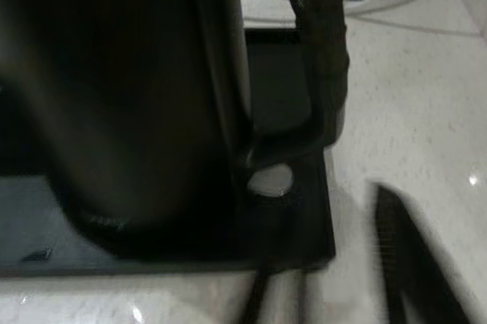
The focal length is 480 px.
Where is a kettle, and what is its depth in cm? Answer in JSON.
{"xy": [109, 27], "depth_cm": 16.9}
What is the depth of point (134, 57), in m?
0.183
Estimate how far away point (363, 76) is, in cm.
40.9
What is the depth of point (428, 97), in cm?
39.8
